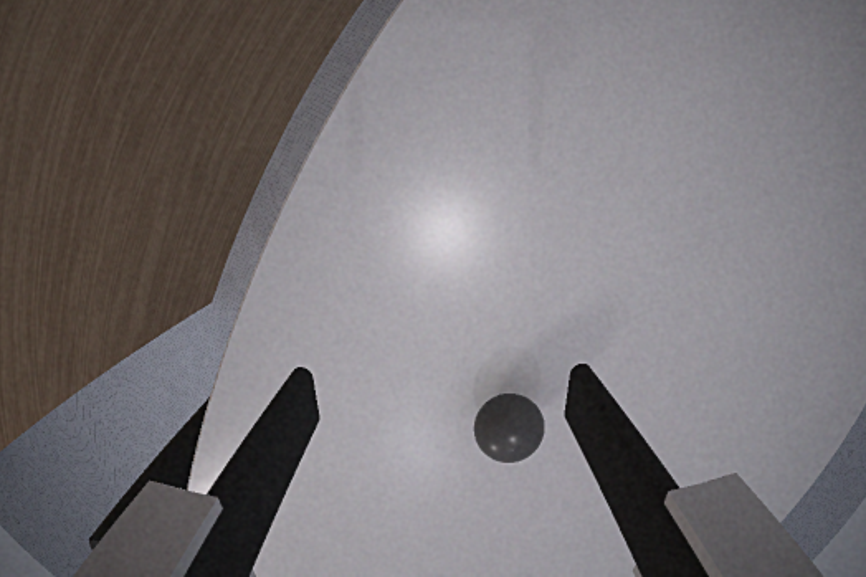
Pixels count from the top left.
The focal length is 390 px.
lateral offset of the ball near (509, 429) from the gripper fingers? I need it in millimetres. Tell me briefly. Probably 35 mm to the right.
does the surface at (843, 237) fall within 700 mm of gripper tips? Yes.
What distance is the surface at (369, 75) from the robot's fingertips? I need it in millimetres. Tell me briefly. Around 157 mm to the surface at (369, 75).
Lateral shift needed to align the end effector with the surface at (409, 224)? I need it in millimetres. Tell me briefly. About 16 mm to the left, I think.
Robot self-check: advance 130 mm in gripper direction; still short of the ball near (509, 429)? No.
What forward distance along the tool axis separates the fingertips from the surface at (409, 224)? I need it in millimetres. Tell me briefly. About 93 mm.
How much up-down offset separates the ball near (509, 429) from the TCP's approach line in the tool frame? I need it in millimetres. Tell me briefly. 55 mm down in the tool frame.
